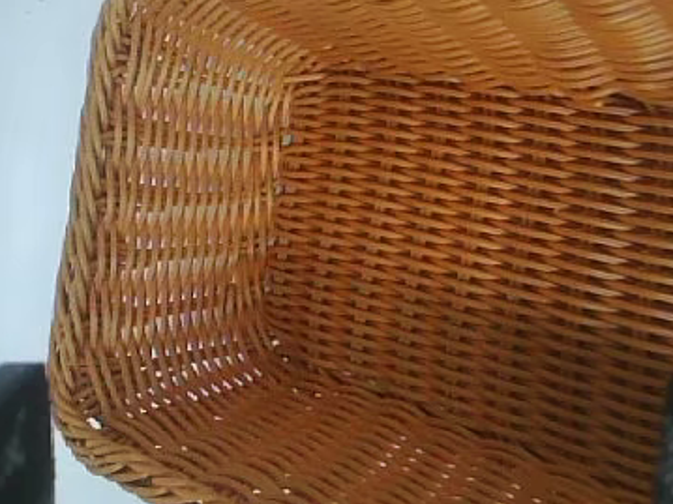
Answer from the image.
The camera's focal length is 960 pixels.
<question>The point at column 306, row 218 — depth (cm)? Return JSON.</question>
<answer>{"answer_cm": 38.4}</answer>
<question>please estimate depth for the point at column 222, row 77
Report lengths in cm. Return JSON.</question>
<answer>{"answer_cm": 37.4}</answer>
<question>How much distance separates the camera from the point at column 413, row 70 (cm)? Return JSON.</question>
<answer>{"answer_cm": 34.7}</answer>
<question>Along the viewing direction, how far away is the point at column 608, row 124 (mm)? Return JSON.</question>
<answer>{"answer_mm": 305}</answer>
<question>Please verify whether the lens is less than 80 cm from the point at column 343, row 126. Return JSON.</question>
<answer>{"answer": true}</answer>
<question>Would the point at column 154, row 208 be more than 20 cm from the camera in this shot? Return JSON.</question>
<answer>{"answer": true}</answer>
